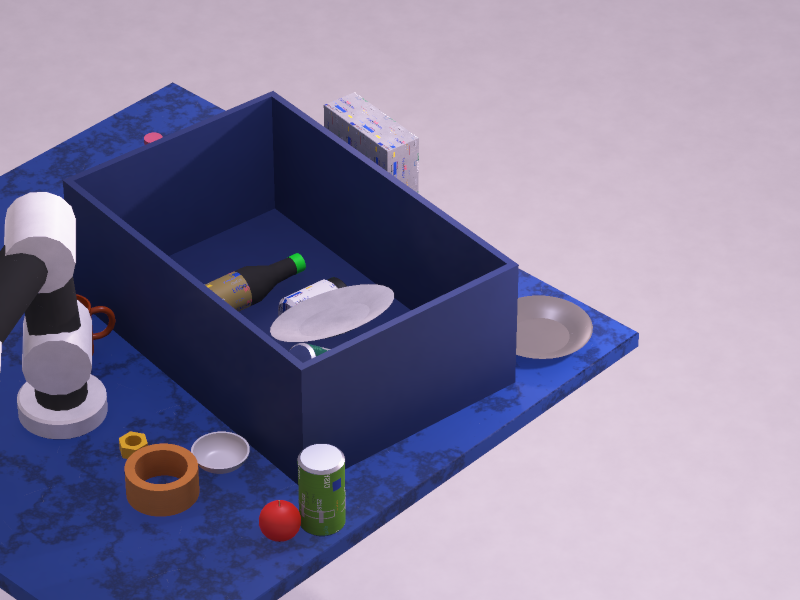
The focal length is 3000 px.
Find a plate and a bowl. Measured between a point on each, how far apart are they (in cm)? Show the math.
Plate: pixel (332, 313), depth: about 450.3 cm
Bowl: pixel (220, 452), depth: about 437.9 cm
Offset in the image plane: about 25.9 cm
Depth offset = 450.3 - 437.9 = 12.4 cm
Straight-line distance = sqrt(offset in the image plane^2 + depth offset^2) = sqrt(25.9^2 + 12.4^2) = 28.7 cm
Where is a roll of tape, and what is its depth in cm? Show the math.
Location: (162, 494)
Edges: (125, 480), (198, 480)
Apparent size = 198 - 125 = 73 px
Real size: about 10.4 cm
Distance from the camera = focal length * real size / apparent size = 3000 * 10.4 / 73 = 427.4 cm
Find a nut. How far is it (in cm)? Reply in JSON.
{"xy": [131, 443], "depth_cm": 439.3}
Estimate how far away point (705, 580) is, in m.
5.424
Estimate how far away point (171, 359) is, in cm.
449.8
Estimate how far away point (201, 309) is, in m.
4.357
